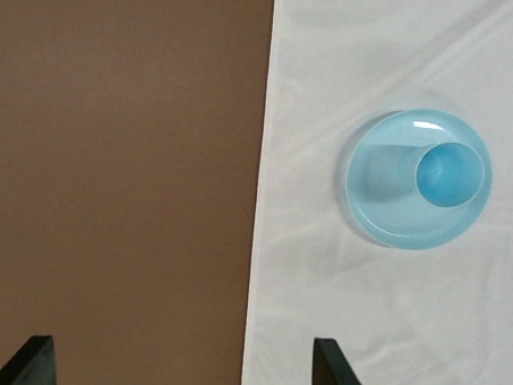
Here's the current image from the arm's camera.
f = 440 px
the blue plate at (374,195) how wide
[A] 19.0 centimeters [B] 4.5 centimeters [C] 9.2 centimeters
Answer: A
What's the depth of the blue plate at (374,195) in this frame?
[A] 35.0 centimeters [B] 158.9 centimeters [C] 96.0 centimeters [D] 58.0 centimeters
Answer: D
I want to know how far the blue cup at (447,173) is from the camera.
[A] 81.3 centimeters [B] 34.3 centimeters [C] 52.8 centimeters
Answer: C
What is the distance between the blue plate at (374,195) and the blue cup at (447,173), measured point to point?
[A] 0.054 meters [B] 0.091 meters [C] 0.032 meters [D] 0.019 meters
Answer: B
